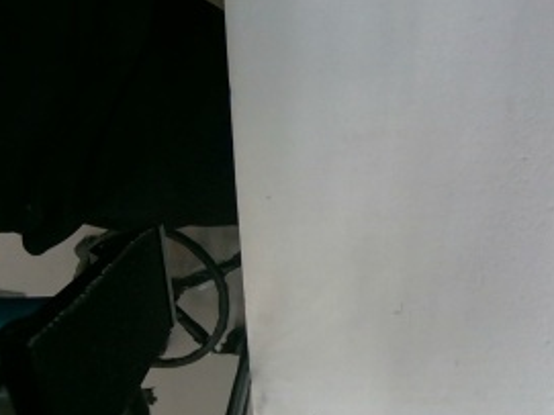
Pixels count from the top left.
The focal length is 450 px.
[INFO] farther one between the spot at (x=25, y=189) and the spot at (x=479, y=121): the spot at (x=25, y=189)
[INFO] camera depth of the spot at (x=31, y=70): 0.330 m
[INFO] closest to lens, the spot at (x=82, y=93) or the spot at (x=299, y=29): the spot at (x=299, y=29)
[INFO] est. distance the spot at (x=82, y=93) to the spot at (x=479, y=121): 0.278 m
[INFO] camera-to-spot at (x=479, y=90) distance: 0.233 m
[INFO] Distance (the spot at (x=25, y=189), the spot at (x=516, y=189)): 0.367 m
